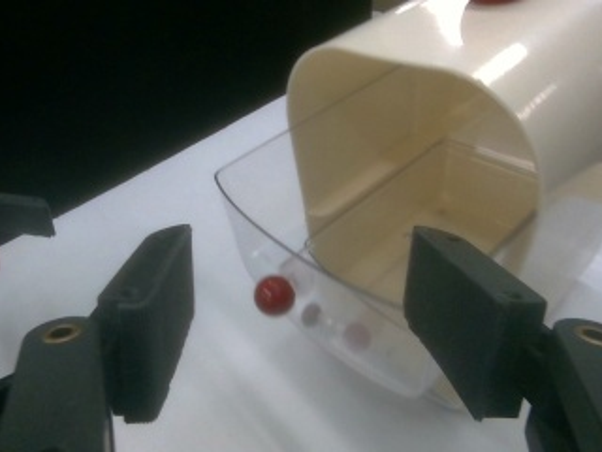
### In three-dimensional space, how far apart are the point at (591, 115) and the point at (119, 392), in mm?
Roughly 172 mm in a straight line.

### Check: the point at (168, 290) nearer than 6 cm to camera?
no

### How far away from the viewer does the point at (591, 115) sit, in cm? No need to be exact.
Its depth is about 15 cm.

